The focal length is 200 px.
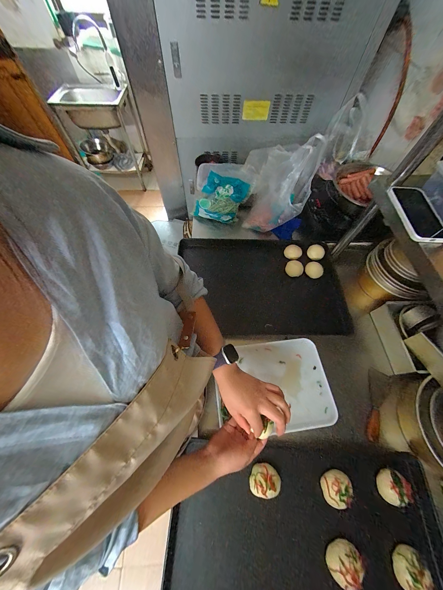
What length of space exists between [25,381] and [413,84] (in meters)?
1.325

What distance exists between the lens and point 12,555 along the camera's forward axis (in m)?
0.131

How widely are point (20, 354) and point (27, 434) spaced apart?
0.058 m

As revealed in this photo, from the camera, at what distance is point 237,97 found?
0.795 meters

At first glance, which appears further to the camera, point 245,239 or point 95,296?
point 245,239

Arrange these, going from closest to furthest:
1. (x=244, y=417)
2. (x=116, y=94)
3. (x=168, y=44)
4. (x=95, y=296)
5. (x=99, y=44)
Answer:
1. (x=95, y=296)
2. (x=244, y=417)
3. (x=168, y=44)
4. (x=99, y=44)
5. (x=116, y=94)

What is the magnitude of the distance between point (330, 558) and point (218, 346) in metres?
0.511

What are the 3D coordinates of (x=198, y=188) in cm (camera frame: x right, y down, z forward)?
(-9.2, -43.8, 82.6)

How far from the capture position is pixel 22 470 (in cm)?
13.9

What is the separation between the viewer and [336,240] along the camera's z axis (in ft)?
2.639

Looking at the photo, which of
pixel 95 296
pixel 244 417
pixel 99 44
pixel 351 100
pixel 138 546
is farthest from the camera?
pixel 99 44

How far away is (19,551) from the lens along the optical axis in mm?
134

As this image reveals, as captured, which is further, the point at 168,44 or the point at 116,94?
the point at 116,94

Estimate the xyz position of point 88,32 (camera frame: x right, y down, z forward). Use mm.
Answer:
(-934, -1837, 1407)

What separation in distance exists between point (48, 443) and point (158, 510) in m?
0.299

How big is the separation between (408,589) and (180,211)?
1.607 meters

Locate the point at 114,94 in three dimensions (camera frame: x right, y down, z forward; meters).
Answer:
(-0.878, -1.647, 1.651)

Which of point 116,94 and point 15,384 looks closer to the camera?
point 15,384

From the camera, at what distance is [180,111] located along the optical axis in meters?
0.850

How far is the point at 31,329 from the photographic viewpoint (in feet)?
0.476

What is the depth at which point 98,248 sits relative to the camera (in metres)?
0.181

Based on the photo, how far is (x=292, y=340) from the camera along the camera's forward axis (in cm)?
63.3

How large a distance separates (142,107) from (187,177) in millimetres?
319
